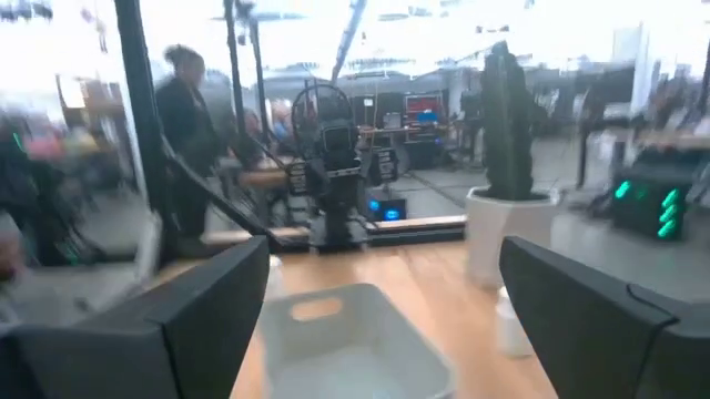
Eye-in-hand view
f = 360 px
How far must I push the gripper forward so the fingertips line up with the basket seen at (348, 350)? approximately 23.8 cm
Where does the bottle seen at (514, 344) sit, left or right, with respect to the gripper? right
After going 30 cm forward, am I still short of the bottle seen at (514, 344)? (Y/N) N
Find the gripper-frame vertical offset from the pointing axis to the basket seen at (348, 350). down by 26.0 cm
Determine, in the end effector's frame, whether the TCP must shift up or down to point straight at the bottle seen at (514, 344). down
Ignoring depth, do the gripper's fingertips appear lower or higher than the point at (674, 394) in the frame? higher
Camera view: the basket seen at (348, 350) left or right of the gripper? left
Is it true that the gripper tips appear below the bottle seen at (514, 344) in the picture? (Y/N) N
